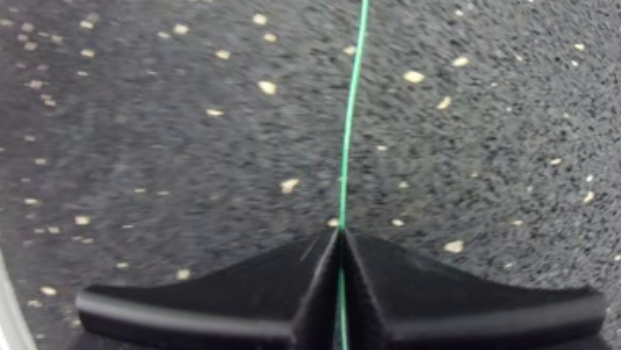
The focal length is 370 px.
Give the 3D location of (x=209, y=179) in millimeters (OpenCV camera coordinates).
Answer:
(-43, 2, 154)

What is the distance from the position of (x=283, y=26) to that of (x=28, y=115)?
186mm

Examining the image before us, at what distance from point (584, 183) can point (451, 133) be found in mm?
59

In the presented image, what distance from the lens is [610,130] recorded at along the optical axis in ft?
0.372

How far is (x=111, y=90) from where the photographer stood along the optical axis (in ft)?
0.570

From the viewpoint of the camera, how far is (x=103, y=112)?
0.174 m

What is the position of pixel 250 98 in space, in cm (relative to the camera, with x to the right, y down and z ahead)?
(-2.5, -3.1, 15.2)

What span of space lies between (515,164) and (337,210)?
0.070 m

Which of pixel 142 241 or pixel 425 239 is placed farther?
pixel 142 241

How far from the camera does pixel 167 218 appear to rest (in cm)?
15.8

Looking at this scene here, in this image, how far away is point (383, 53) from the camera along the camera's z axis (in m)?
0.139

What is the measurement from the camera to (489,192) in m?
0.126

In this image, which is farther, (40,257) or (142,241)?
(40,257)

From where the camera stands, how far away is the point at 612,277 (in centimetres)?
11.0

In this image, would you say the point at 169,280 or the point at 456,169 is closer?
the point at 456,169

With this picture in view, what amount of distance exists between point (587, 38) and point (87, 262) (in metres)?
0.264

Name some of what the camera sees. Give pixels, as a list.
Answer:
- tie (352,90)

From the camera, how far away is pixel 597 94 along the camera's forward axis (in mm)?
115
